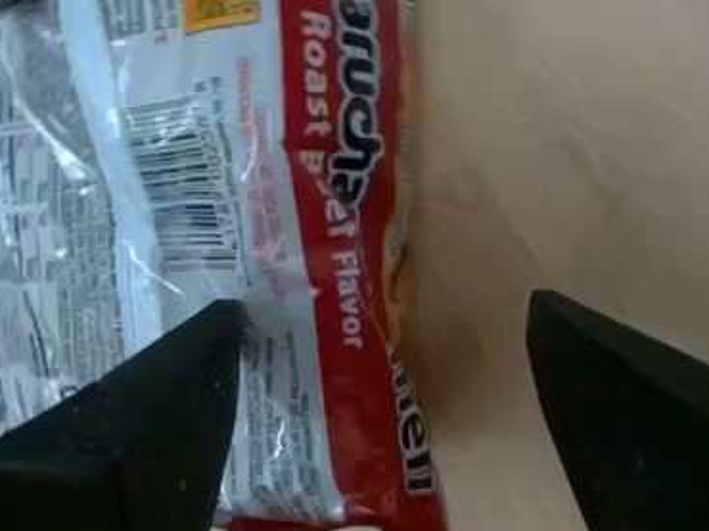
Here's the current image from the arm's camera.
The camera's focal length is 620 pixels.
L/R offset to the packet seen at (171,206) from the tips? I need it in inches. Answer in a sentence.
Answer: Laterally, the packet seen at (171,206) lies away from the gripper tips by 1.5 inches left.
